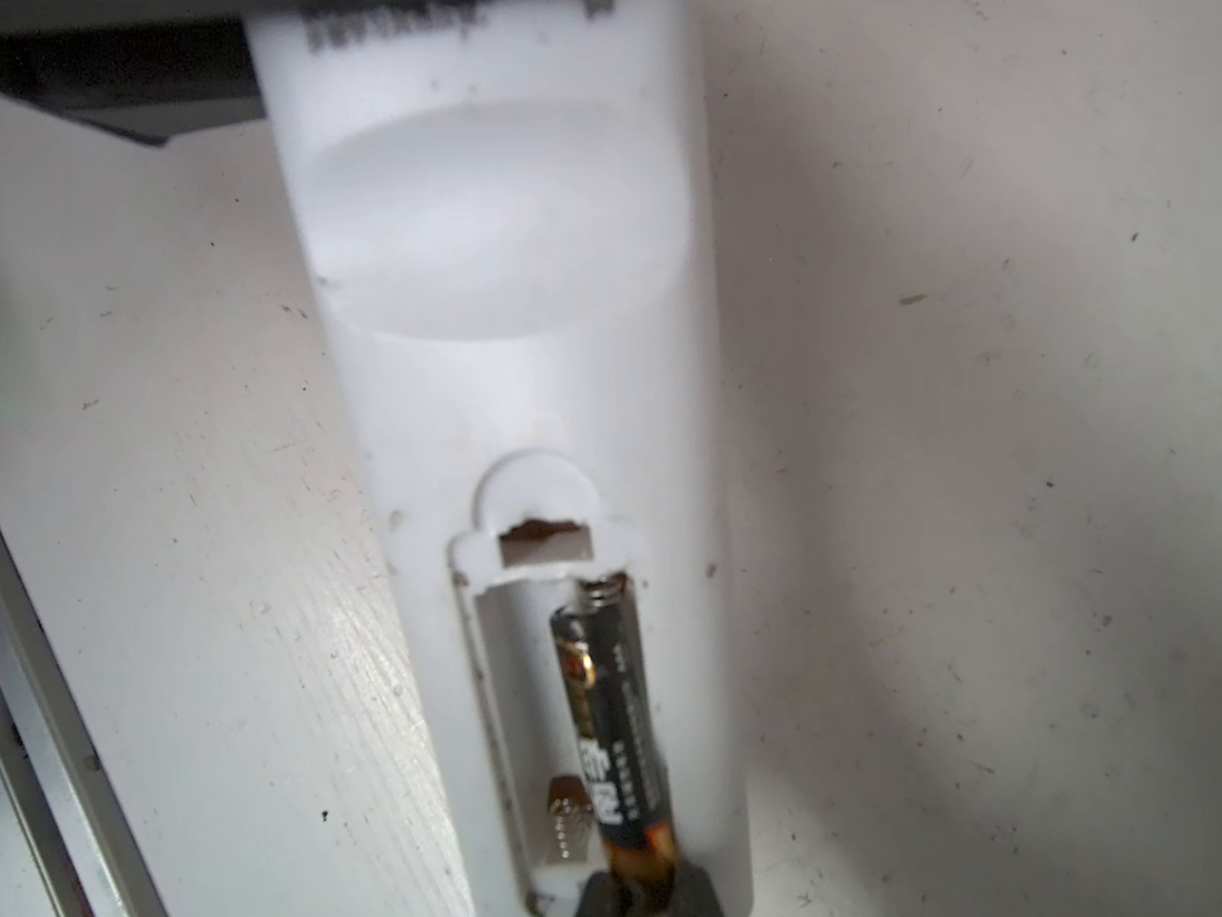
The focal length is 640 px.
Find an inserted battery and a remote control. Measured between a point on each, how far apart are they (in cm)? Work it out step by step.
Inserted battery: at (614, 725), depth ≈ 8.7 cm
Remote control: at (510, 318), depth ≈ 7.5 cm
Gap in the image plane ≈ 5.0 cm
Depth gap = 8.7 − 7.5 = 1.2 cm
Total distance = √(gap in the image plane² + depth gap²) = √(5.0² + 1.2²) = 5.1 cm
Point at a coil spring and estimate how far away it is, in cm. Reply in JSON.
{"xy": [602, 589], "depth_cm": 8.7}
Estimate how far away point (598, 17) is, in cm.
6.7
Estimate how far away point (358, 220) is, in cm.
7.4
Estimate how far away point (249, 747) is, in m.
0.194
